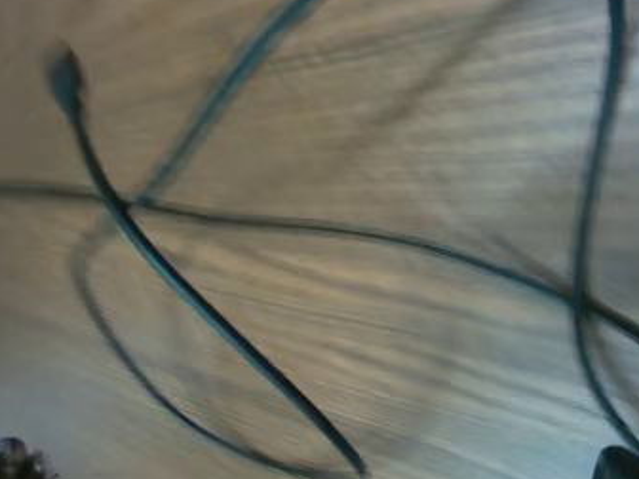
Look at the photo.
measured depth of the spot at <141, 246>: 0.335 m.
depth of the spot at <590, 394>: 0.212 m.
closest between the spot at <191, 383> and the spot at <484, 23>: The spot at <484, 23>.
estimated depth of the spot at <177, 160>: 0.306 m.
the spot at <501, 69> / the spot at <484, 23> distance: 0.017 m.
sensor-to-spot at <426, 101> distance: 0.227 m.
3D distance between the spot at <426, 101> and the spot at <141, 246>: 0.181 m.
